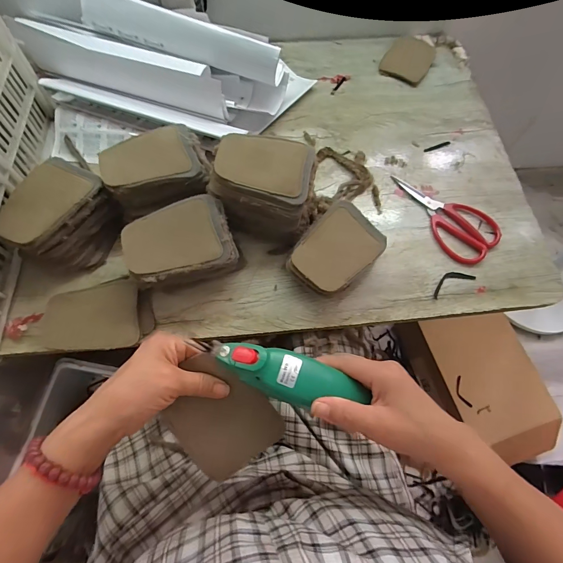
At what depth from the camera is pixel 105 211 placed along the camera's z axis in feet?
1.568

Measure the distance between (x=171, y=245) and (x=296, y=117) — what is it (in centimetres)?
36.5

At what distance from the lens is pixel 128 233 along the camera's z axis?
1.424 feet

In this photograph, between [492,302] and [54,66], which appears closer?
[492,302]

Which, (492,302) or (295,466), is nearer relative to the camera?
(295,466)

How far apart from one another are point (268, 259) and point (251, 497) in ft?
0.995

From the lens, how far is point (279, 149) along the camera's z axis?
0.447 meters

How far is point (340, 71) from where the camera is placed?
2.297ft

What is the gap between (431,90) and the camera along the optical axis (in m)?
0.677

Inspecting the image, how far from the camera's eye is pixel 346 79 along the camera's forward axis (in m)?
0.688

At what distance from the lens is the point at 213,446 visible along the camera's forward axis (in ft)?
1.050

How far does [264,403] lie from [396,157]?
19.24 inches

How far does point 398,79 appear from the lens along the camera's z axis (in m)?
0.690

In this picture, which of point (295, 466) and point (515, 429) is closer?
point (295, 466)

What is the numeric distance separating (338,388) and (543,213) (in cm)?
119.5

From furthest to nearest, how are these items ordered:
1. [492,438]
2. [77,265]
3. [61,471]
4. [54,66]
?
[492,438], [54,66], [77,265], [61,471]

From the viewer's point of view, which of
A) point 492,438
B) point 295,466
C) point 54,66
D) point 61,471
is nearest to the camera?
point 61,471

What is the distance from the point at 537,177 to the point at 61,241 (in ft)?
5.266

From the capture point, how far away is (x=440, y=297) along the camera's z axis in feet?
1.671

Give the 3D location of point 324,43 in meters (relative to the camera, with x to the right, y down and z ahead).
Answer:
(0.091, -0.511, 0.738)

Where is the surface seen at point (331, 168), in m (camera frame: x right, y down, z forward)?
(0.087, -0.196, 0.593)

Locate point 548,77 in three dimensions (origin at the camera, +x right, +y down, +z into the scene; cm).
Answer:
(73.5, -56.1, 94.4)

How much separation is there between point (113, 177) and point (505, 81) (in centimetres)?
112.9
